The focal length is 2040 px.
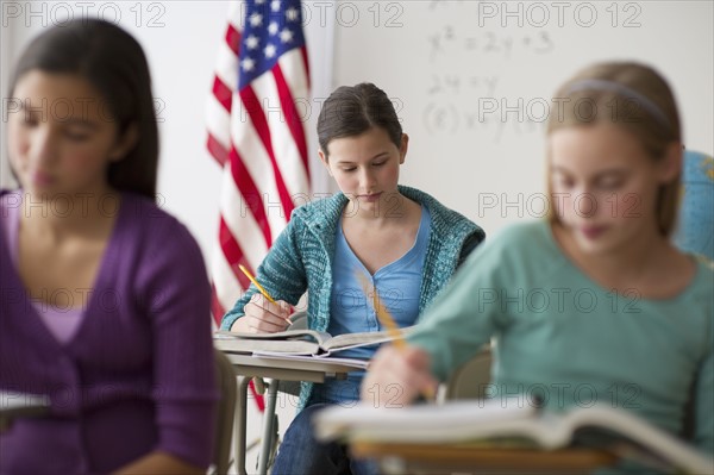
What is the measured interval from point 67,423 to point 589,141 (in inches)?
30.7

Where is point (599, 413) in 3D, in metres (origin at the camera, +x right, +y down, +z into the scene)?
(0.26, 0.19, 2.17)

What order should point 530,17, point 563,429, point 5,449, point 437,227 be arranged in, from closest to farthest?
point 563,429 < point 5,449 < point 437,227 < point 530,17

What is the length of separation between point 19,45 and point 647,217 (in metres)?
6.10

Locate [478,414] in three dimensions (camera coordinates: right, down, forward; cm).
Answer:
(13, 19, 214)

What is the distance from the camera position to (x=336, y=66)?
837 cm

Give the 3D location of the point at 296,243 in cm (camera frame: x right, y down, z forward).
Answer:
(-16, 2, 548)

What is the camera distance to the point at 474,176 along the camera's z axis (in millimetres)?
8227

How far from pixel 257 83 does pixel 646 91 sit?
5.46m

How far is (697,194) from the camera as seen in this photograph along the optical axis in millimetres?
3850

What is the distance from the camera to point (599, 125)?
8.91ft

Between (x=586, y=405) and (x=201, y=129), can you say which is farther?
(x=201, y=129)

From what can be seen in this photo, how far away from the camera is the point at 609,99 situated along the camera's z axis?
2.79m

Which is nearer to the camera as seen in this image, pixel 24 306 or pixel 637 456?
pixel 637 456

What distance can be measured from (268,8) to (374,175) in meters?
3.01

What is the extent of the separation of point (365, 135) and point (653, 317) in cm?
249

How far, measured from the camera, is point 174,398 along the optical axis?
269 cm

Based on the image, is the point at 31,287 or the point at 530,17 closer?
the point at 31,287

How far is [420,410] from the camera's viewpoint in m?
2.24

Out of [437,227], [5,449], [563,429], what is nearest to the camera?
[563,429]

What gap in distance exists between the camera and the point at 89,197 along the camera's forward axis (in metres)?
2.86

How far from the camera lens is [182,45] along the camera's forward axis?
28.2ft

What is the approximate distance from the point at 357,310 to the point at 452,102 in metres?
3.04
